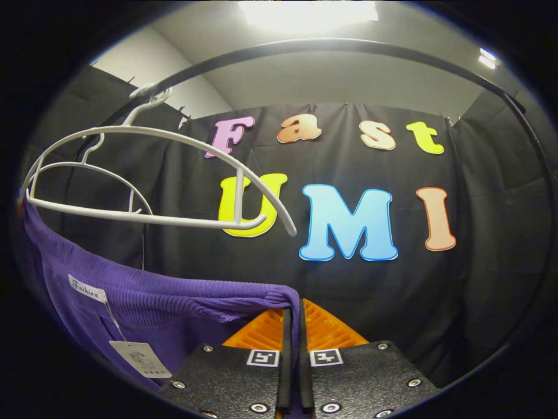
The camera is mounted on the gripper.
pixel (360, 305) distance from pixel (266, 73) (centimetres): 252
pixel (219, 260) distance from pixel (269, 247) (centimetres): 22
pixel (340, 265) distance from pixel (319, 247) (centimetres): 10
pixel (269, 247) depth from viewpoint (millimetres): 662
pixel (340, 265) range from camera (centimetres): 57
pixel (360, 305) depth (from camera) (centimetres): 51
